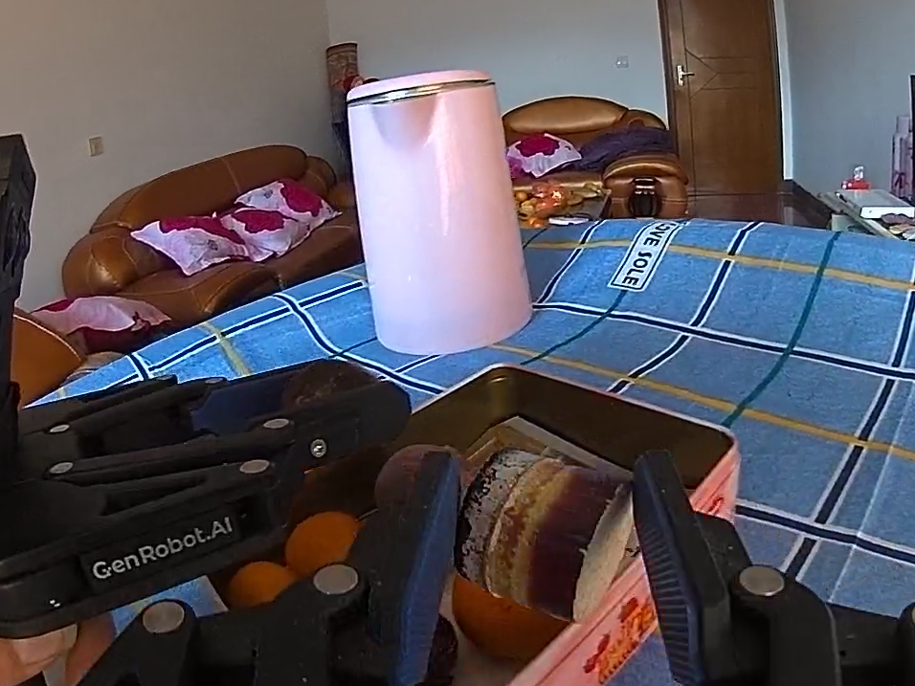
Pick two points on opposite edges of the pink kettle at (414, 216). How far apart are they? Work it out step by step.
Actual size ≈ 12.4 cm
Endpoints: (360, 225), (513, 200)
Apparent size = √((513 − 360)² + (225 − 200)²) = 155 px
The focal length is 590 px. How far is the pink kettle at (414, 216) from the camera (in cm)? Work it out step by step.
Distance from the camera = focal length × actual size ÷ apparent size = 590 × 12.4 ÷ 155 = 47.2 cm
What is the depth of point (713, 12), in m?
3.81
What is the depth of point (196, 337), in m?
0.45
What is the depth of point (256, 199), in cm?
268.1
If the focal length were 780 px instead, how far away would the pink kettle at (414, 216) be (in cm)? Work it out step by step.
Distance from the camera = focal length × actual size ÷ apparent size = 780 × 12.4 ÷ 155 = 62.4 cm
